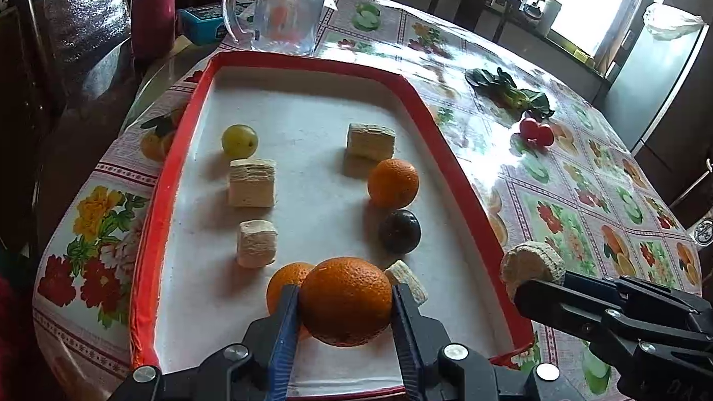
As seen in the photo, which lies farther from the camera: the small orange fruit located at [395, 180] or the round orange fruit located at [344, 301]? the small orange fruit
What's the minimum gripper opening that fits around the round orange fruit located at [344, 301] (metres)? 0.033 meters
Which sits closer to the camera, the green grape or the red-rimmed white tray, in this frame? the red-rimmed white tray
